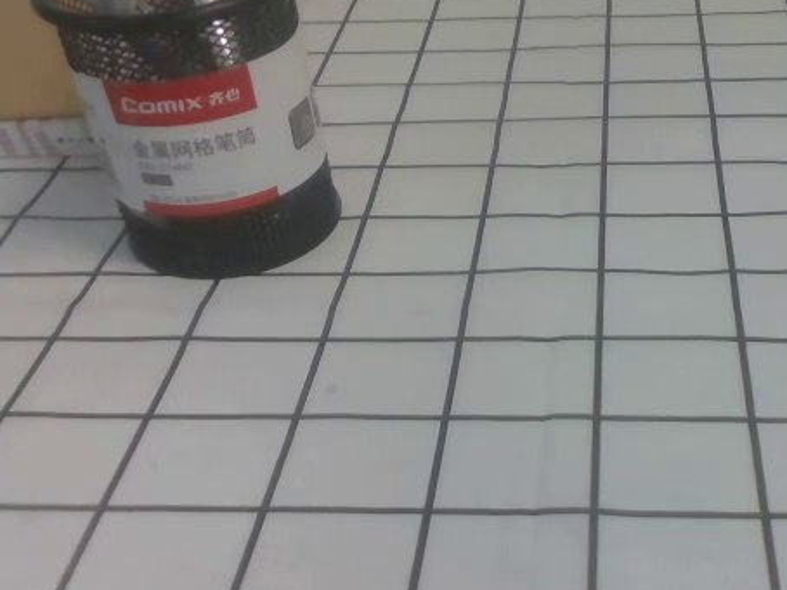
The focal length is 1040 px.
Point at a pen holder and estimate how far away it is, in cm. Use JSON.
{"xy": [205, 125], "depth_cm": 35.7}
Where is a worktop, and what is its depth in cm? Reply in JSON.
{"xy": [694, 394], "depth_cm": 33.3}
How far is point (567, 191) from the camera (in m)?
0.431
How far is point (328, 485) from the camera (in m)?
0.311
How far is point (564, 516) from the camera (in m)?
0.298
